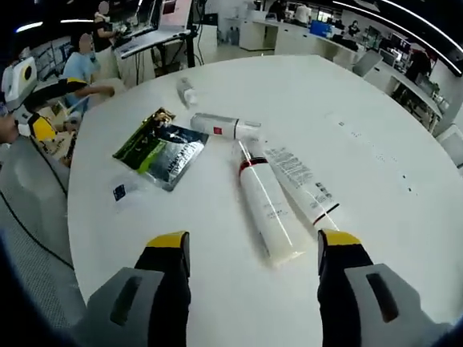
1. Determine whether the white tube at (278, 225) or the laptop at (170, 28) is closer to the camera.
white tube
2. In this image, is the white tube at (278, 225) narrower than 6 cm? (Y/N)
Y
